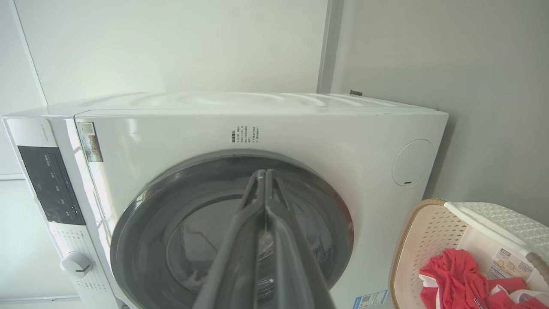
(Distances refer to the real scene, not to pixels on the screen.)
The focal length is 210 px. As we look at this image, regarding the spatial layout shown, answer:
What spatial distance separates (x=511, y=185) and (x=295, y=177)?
1.197 feet

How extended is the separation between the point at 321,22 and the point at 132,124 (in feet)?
2.794

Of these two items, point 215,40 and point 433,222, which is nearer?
point 433,222

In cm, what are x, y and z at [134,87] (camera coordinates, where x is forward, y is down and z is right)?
(82.9, -33.4, -56.1)

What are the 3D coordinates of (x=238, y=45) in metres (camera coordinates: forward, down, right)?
(0.833, -0.497, -0.146)

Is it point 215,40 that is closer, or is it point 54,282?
point 215,40

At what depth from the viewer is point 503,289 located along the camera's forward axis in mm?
307

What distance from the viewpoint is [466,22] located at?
0.406m

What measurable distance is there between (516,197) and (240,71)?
89.3cm

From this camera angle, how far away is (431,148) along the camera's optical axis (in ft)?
1.463

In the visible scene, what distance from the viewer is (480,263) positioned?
0.383m

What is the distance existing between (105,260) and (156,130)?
34.4 centimetres

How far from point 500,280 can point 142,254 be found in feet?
2.071

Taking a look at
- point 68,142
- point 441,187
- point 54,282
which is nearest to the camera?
point 68,142

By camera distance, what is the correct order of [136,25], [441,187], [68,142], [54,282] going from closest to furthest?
[68,142] < [441,187] < [136,25] < [54,282]

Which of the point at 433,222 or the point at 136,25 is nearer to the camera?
the point at 433,222

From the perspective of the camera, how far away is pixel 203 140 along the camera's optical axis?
0.352 m

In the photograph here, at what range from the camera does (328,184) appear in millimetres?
408

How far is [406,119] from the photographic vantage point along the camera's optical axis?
410 millimetres

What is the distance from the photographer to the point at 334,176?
425mm

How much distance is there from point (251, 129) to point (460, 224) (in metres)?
0.434

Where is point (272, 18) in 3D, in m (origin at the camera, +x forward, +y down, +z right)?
(0.814, -0.594, -0.012)

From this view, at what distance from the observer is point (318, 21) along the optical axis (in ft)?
2.780
